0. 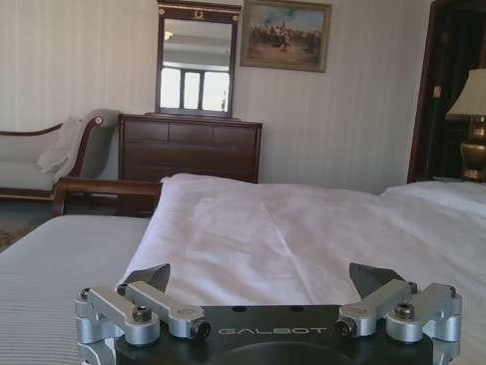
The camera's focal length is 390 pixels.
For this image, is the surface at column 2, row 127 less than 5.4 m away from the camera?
yes
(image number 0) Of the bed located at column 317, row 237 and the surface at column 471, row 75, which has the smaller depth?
the bed located at column 317, row 237
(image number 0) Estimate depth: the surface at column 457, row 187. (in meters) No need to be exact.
about 1.7 m
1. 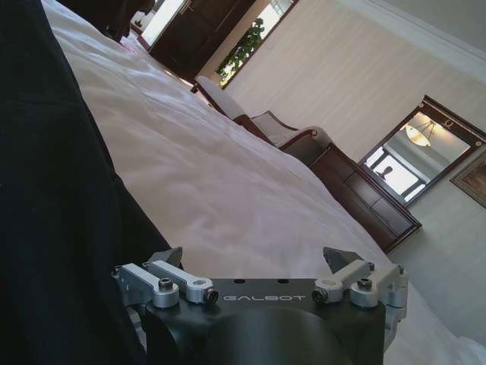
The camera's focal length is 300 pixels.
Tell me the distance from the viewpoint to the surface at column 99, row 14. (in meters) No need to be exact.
about 3.0 m
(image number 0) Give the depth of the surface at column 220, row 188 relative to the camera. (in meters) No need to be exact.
about 1.5 m
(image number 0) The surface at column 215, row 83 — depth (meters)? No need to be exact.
about 3.6 m
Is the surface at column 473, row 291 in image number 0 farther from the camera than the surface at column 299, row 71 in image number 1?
no
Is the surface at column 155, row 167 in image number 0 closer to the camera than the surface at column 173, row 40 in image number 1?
yes
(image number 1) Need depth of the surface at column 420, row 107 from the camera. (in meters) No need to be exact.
about 3.1 m
